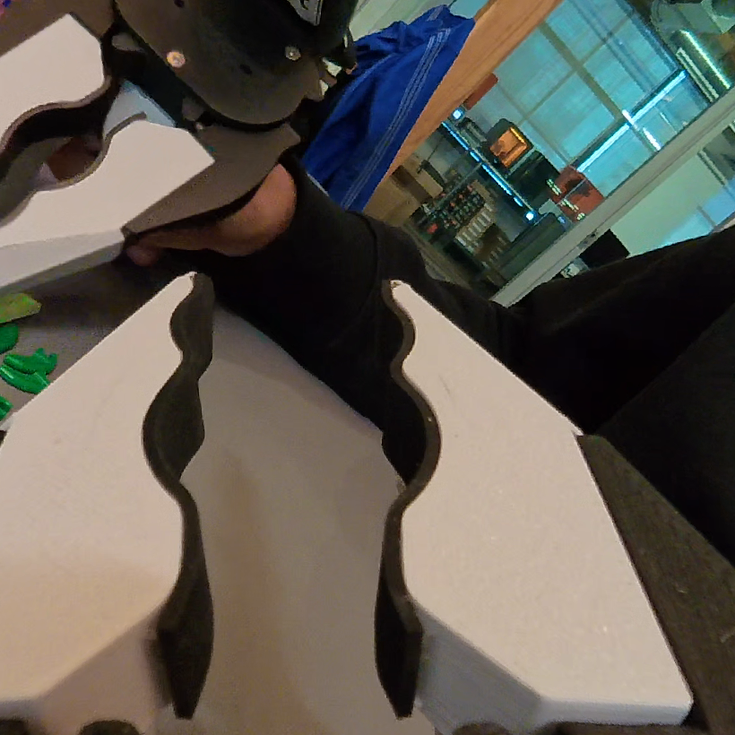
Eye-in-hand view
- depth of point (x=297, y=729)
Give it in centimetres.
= 19.7
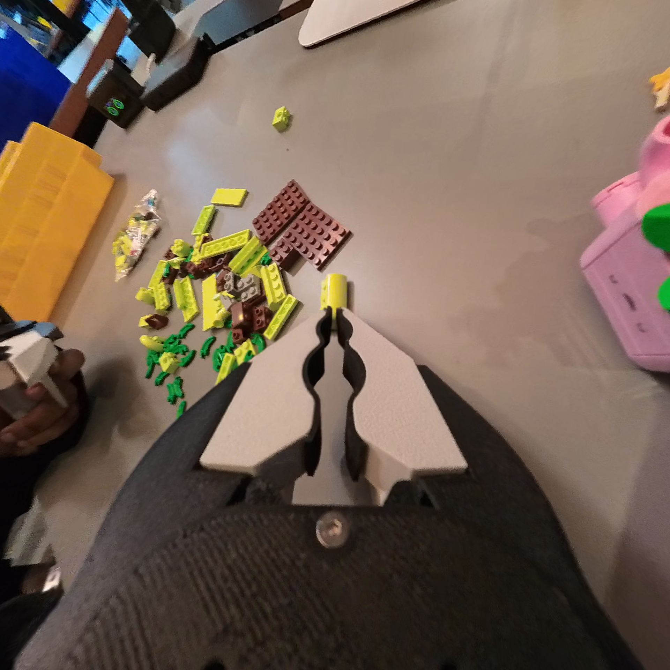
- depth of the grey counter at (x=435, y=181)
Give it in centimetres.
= 15.8
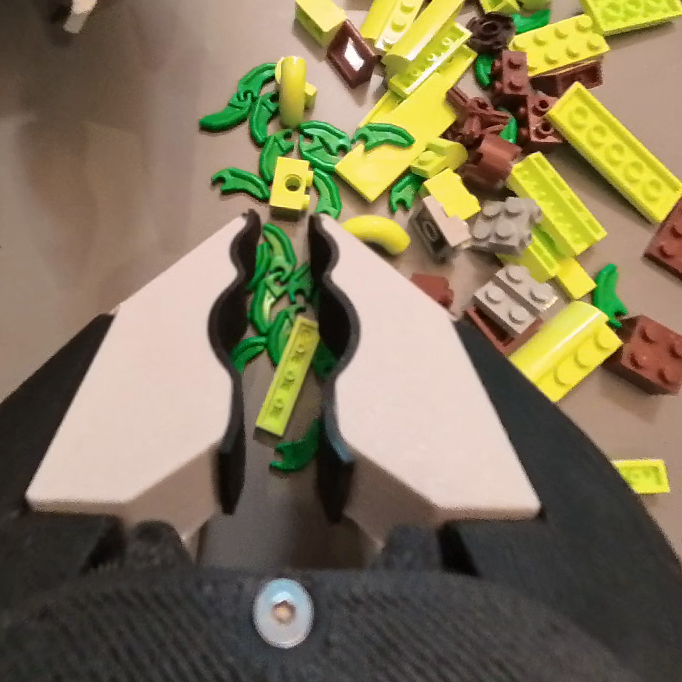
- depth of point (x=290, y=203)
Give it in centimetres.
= 14.5
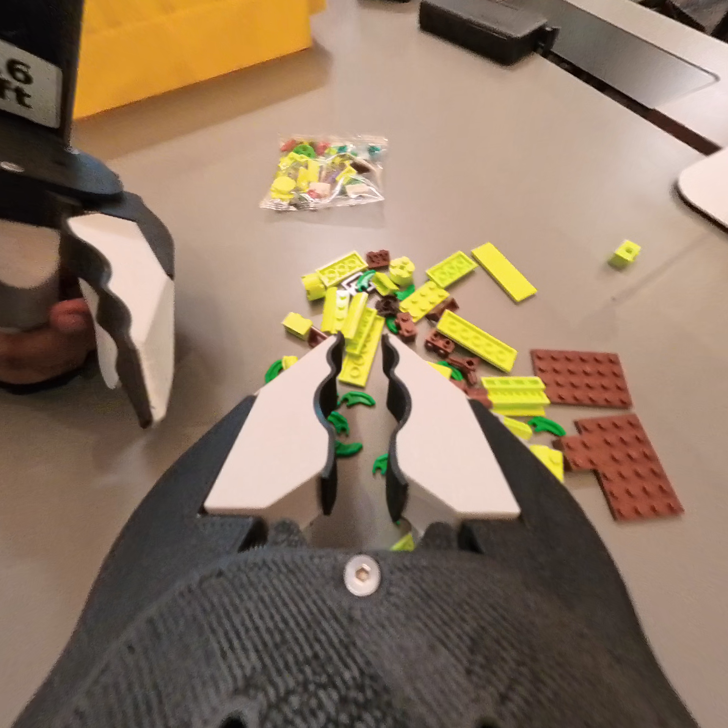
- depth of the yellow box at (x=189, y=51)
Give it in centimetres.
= 28.9
